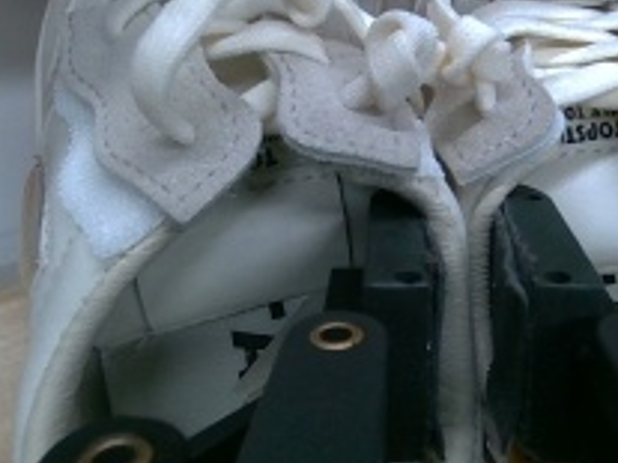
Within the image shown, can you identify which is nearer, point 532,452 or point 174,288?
point 532,452

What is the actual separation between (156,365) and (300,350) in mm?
41

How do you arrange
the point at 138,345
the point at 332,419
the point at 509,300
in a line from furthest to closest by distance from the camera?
1. the point at 138,345
2. the point at 509,300
3. the point at 332,419

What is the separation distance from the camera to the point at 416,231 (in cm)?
8.8

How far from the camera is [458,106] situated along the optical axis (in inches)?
3.80

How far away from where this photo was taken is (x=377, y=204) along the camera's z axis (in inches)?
3.71

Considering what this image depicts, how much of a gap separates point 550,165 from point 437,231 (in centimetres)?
2.4

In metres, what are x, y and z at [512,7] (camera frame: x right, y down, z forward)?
(0.036, -0.040, 0.110)

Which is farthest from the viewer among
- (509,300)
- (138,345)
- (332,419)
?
(138,345)

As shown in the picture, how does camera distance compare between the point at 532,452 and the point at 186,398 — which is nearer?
the point at 532,452

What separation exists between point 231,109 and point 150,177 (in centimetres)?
1.4

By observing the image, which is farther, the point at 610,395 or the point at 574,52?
the point at 574,52

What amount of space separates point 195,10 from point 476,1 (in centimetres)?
5.6

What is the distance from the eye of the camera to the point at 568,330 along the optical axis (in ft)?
0.24

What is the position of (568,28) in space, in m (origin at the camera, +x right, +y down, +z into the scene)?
(0.044, -0.034, 0.104)

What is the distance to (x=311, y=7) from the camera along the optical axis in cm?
9.7

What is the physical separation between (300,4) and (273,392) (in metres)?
0.06

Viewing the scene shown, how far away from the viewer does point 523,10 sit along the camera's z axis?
0.357 feet

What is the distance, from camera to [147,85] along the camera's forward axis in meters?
0.09

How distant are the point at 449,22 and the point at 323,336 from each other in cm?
5.5

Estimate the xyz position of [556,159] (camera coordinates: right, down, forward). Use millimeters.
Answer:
(40, -11, 99)

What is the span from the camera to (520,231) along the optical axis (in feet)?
0.28

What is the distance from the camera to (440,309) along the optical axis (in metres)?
0.09
